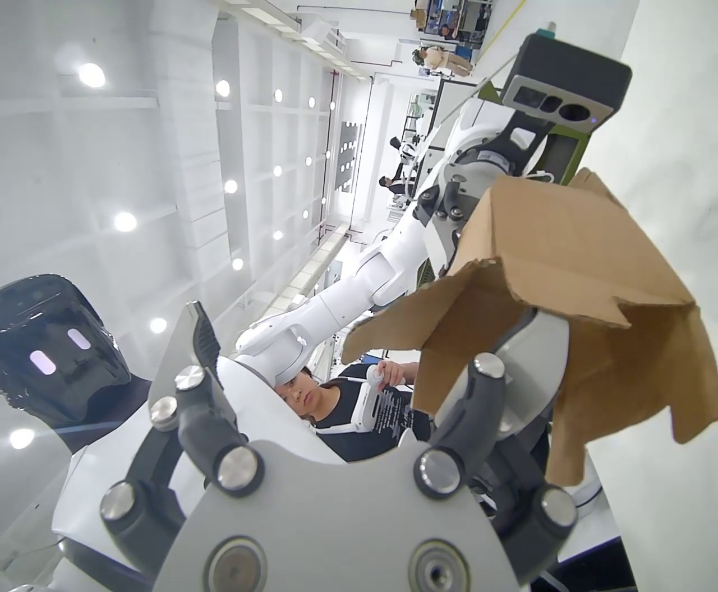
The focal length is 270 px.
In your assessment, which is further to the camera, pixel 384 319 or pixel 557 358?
pixel 384 319

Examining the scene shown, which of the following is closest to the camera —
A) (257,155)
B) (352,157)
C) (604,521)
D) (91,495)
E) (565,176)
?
(91,495)

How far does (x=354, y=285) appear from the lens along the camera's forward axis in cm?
54.7

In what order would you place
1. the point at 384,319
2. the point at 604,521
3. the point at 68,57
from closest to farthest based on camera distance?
the point at 384,319, the point at 604,521, the point at 68,57

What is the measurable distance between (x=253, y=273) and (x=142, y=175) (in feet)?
8.524

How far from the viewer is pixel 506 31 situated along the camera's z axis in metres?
3.009

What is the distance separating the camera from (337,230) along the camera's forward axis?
7.142 meters

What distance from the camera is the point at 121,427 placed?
32.1 centimetres

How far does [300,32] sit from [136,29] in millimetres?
2587

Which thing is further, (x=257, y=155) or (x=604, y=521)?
(x=257, y=155)

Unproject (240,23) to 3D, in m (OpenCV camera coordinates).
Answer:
(-1.622, -4.118, 3.902)

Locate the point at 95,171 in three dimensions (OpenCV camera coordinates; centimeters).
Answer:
(-306.7, -143.0, 314.5)

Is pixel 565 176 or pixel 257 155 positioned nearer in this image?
pixel 565 176

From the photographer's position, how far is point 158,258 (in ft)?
13.575

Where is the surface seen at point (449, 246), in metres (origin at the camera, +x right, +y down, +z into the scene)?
(0.070, -0.027, 0.180)

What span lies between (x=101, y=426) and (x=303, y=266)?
668.0 centimetres

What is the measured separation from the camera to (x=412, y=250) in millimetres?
455

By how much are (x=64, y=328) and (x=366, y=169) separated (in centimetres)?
697.8

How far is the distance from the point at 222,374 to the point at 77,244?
4199 millimetres

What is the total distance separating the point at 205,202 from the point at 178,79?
1734mm

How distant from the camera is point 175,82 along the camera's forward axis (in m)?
3.520

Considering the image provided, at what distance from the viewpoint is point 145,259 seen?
156.26 inches

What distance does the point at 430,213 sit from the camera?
0.688 feet
